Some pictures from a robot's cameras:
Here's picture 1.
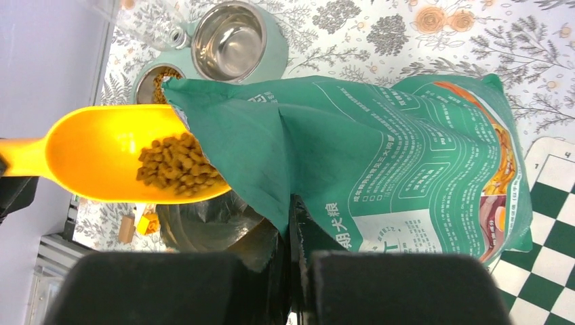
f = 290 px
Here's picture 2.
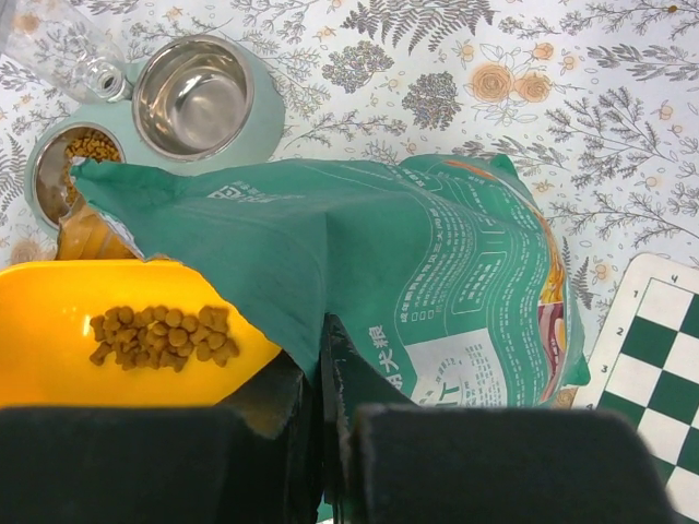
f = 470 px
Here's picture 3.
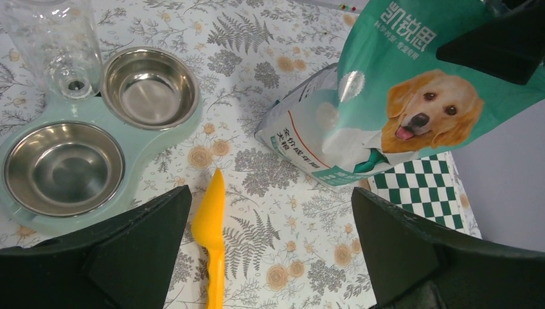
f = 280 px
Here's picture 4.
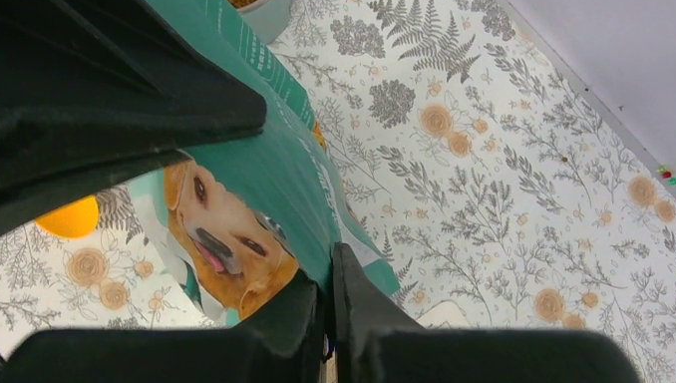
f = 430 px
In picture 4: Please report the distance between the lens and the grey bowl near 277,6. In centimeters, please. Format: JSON {"answer_cm": 48.9}
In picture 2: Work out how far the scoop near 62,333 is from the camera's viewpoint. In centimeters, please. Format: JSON {"answer_cm": 17.3}
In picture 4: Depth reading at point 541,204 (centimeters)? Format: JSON {"answer_cm": 53.9}
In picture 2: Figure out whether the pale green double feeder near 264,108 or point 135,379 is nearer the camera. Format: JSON {"answer": "point 135,379"}
